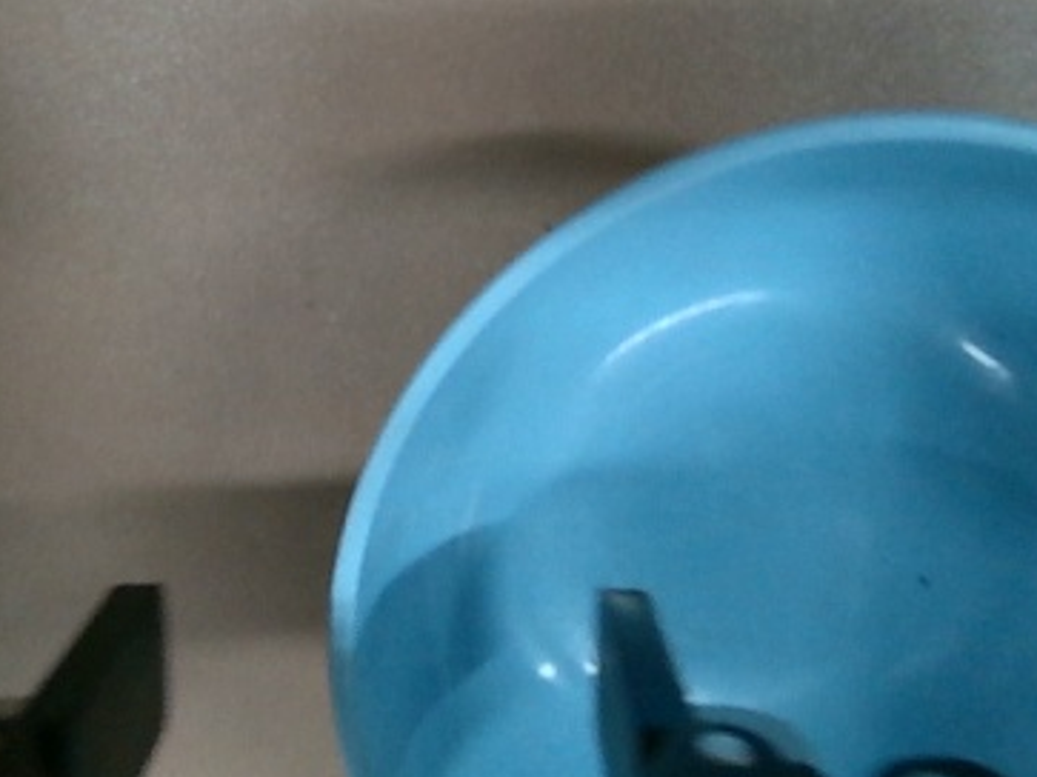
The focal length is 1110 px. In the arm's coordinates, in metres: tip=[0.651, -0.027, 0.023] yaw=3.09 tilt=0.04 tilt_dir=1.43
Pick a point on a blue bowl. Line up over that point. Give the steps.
Blue bowl: pixel (955, 421)
Going straight down, the gripper lands at: (376, 682)
Offset right in the picture ≈ 0.091 m
Offset up in the picture ≈ 0.034 m
Picture right, in the arm's axes = (cos(yaw), sin(yaw)) = (cos(3.09), sin(3.09)) = (-0.999, 0.052)
Picture up, in the arm's axes = (-sin(yaw), cos(yaw)) = (-0.052, -0.999)
Move = offset right * picture right + offset up * picture up = 0.091 * (-0.999, 0.052) + 0.034 * (-0.052, -0.999) = (-0.093, -0.029) m
Goal = tip + move = (0.651, -0.027) + (-0.093, -0.029) = (0.558, -0.056) m
Length of the move = sqrt((-0.093)^2 + (-0.029)^2) = 0.097 m
Lined up to begin with (within 0.02 m)? 0.097 >= 0.02, so no
